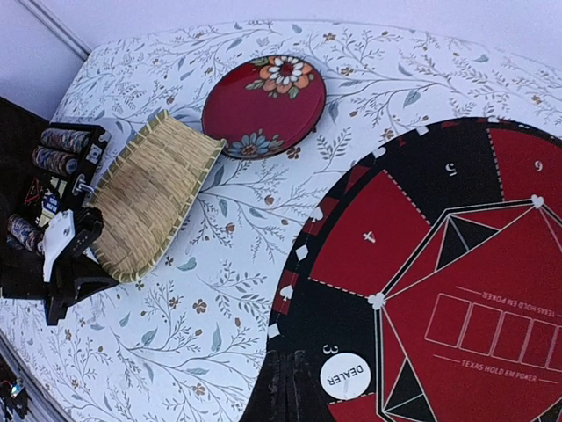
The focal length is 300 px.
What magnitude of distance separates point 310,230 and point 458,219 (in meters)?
0.152

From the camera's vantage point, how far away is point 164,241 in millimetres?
325

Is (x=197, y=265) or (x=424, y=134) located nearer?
(x=424, y=134)

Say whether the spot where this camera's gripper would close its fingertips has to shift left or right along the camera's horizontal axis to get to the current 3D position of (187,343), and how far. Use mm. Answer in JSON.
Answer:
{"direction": "left", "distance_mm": 107}

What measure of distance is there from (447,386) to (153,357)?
0.321m

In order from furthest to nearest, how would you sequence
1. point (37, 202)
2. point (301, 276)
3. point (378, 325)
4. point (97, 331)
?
point (37, 202)
point (97, 331)
point (301, 276)
point (378, 325)

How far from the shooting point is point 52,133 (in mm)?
435

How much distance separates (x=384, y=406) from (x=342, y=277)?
0.136 meters

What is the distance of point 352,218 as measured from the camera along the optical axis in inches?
11.48

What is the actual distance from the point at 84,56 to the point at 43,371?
2.408ft

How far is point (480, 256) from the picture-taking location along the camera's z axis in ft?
0.804

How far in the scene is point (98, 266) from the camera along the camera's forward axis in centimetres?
31.3

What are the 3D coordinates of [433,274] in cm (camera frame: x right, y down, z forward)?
(14.3, 6.2, 25.4)

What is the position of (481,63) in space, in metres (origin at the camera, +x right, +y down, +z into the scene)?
(0.263, -0.192, 0.302)

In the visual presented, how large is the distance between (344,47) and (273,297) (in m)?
0.328

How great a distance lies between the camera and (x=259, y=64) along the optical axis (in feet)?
1.218

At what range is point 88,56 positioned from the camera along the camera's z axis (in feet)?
1.998

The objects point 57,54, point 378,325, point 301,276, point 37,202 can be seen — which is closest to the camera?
point 378,325

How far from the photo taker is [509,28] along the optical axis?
26.2 centimetres

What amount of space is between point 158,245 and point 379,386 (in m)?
0.282

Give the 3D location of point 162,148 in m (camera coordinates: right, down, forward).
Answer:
(-0.155, -0.080, 0.365)

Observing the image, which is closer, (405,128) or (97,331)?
(405,128)

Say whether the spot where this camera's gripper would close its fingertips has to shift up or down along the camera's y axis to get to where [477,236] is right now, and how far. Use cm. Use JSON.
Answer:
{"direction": "up", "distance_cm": 2.6}

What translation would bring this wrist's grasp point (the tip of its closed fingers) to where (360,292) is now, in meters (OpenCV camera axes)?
(0.072, 0.026, 0.176)

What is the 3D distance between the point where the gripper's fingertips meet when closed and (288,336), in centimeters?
19.4

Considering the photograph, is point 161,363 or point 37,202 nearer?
point 161,363

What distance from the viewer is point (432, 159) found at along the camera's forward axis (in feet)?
0.937
